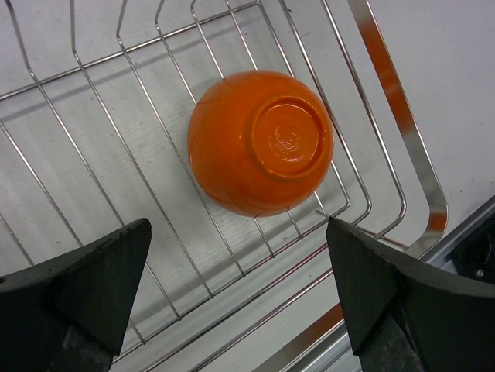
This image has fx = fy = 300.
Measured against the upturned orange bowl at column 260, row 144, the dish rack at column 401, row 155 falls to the right in the image.
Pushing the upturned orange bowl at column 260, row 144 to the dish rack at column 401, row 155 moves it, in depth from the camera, farther
